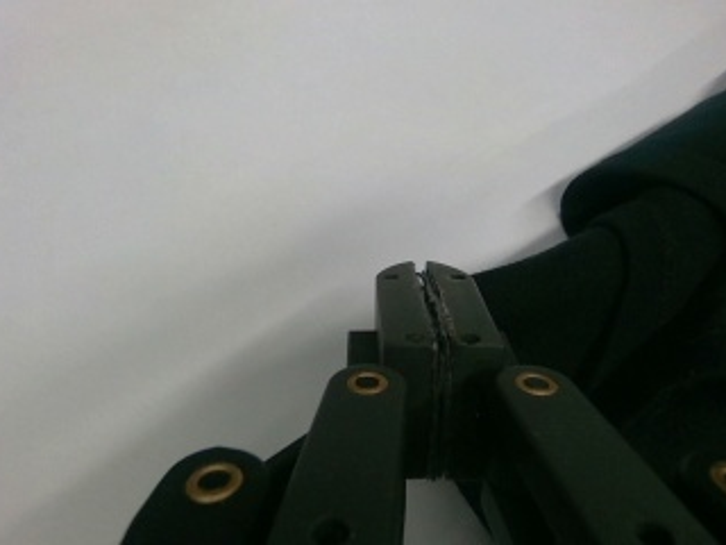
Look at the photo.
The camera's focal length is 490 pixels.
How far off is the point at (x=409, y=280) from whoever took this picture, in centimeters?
10.7 cm
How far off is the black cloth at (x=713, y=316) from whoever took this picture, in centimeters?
14.3 cm
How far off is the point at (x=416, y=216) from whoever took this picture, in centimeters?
18.1 cm
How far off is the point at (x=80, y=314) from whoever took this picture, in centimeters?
15.6 cm
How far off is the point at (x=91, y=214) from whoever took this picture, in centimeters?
17.4 cm
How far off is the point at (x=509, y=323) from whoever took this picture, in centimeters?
15.0 cm
